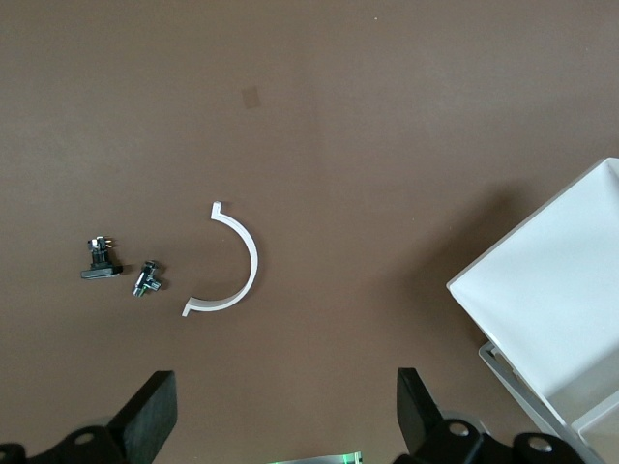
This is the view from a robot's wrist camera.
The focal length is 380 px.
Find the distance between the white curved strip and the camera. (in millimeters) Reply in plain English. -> That's 607 millimeters.
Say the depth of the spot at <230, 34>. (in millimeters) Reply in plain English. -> The spot at <230, 34> sits about 546 millimeters away.
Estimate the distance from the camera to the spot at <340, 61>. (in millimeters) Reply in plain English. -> Depth: 557 millimeters.
